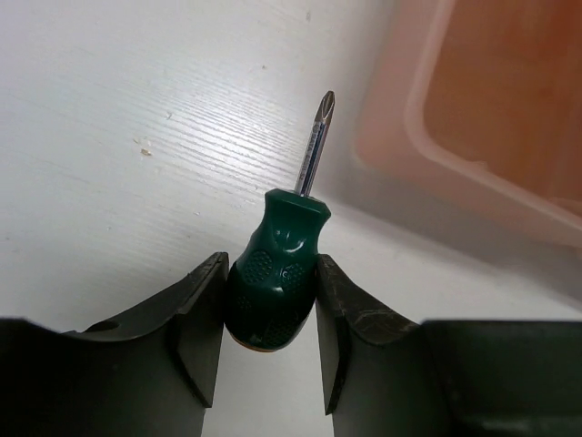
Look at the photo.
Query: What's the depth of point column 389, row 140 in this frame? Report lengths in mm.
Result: In this image, the depth of point column 389, row 140 is roughly 276mm.
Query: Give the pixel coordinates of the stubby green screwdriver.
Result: column 277, row 282
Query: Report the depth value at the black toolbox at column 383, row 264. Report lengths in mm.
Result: I don't see a black toolbox.
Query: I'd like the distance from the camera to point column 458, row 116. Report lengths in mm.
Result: The depth of point column 458, row 116 is 288mm.
